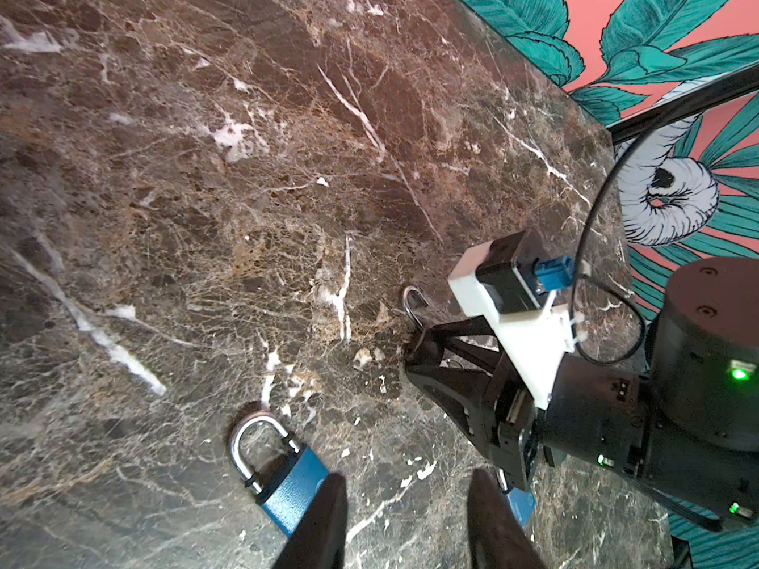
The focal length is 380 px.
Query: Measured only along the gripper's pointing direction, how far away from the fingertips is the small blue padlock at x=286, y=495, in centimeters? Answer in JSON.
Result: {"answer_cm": 7.6}
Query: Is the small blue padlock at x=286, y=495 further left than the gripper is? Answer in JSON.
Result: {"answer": true}
